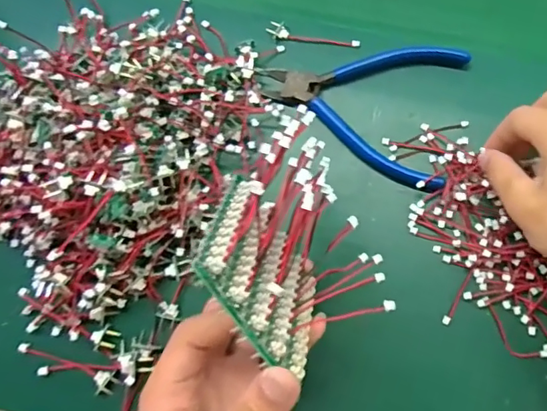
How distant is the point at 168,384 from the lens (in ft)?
0.918

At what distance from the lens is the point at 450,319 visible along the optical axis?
311 mm

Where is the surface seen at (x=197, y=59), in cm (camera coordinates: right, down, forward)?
(-5.1, -10.7, 38.8)

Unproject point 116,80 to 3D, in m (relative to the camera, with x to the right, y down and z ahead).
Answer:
(-0.095, -0.082, 0.358)

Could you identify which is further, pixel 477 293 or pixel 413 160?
pixel 413 160

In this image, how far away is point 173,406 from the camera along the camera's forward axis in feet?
0.919

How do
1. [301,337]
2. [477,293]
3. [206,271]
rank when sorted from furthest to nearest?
[477,293], [301,337], [206,271]

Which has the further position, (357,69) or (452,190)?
(357,69)

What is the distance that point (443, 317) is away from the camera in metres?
0.311

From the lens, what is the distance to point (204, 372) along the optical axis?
299 mm

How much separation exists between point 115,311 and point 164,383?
9.2 centimetres

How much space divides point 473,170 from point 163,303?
21.4 cm

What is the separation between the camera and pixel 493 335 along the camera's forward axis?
0.994 ft

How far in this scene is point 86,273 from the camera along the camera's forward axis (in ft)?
1.171

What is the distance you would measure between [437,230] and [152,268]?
0.180 m

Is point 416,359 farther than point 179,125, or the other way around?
point 179,125

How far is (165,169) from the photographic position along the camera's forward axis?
351 mm

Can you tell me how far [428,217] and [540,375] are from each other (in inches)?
4.62

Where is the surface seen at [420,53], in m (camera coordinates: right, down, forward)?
(0.104, -0.109, 0.346)

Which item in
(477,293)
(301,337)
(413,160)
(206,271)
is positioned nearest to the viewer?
(206,271)

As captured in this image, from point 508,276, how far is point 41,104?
1.024ft

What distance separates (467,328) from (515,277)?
4.3 centimetres

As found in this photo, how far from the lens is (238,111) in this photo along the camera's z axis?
1.220ft
